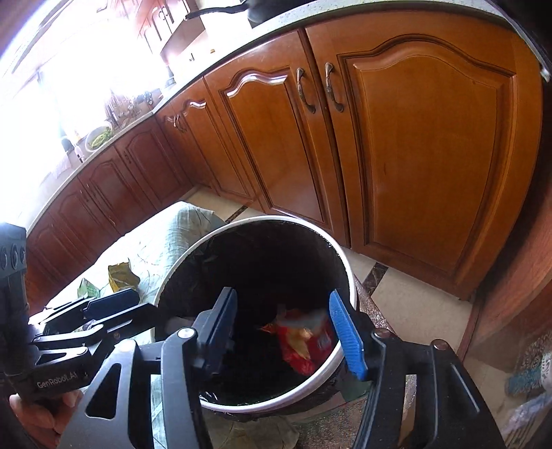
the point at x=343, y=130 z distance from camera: 419mm
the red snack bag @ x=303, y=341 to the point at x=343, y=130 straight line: 425mm
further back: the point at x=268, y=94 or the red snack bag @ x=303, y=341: the point at x=268, y=94
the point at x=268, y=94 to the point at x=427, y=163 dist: 423mm
